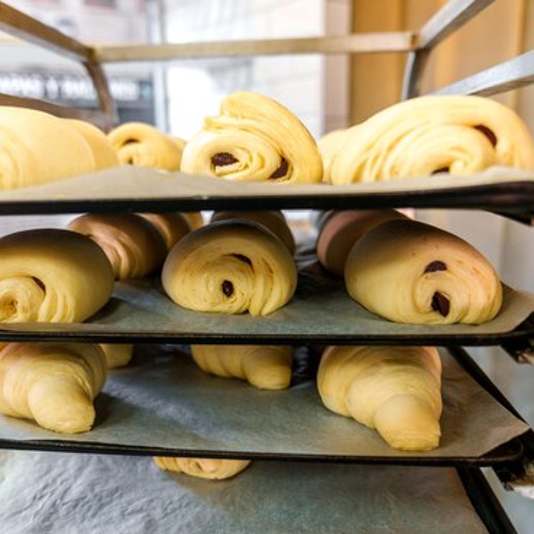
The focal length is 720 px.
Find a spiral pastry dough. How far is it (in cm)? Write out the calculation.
Position in the image: (433, 141)
Edges: (336, 152), (527, 129)
Size in the image = sqrt((527 - 336)**2 + (152 - 129)**2) = 192 px
True size ~ 10.8 cm
Distance = focal length * true size / size in the image = 720 * 10.8 / 192 = 40.5 cm
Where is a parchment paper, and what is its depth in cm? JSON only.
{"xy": [206, 184], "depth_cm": 37.5}
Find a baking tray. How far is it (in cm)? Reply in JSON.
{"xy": [233, 196], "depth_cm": 36.8}
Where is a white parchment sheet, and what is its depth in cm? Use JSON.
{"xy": [225, 416], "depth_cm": 48.4}
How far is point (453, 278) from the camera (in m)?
0.433
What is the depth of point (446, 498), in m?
0.504
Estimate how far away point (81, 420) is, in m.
0.457
